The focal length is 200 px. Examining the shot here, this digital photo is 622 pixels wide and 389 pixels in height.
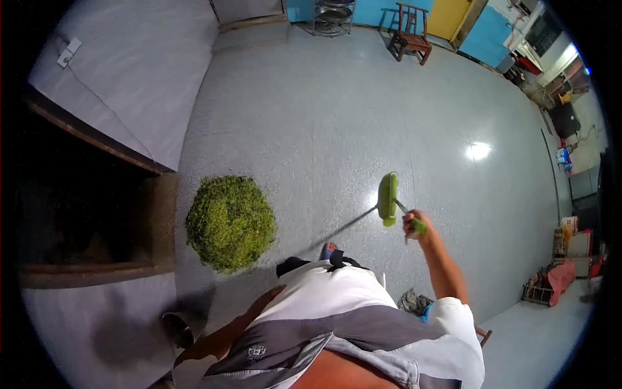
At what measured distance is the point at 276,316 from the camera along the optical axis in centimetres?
27.2

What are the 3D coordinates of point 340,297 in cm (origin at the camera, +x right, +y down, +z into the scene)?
(5.3, 17.4, 30.9)

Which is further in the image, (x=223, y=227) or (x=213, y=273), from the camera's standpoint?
(x=213, y=273)

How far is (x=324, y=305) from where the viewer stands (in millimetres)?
288

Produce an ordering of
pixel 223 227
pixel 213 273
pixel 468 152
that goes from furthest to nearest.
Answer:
pixel 468 152, pixel 213 273, pixel 223 227

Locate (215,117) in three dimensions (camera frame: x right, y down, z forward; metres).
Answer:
(-0.878, -0.732, 1.611)

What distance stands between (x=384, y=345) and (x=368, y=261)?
4.172ft

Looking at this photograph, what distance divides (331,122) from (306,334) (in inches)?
60.91

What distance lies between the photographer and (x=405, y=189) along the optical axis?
144.8cm

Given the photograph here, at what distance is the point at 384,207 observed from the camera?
139.4cm

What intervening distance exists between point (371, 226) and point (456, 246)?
0.91 metres

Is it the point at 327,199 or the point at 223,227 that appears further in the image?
the point at 327,199

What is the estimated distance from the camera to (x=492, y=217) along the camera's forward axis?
1.45m

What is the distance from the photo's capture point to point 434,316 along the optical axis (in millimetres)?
261

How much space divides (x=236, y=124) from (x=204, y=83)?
0.79 metres

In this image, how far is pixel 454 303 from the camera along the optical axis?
0.873ft

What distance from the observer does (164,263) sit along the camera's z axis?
1385mm

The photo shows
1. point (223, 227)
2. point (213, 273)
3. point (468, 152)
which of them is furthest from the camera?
point (468, 152)

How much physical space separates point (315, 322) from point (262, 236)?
122.8 centimetres

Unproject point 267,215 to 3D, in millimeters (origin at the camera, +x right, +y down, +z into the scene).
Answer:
(-303, 140, 1438)

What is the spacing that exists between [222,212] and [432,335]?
126.3cm

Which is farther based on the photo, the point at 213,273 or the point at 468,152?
the point at 468,152

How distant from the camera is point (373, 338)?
188mm
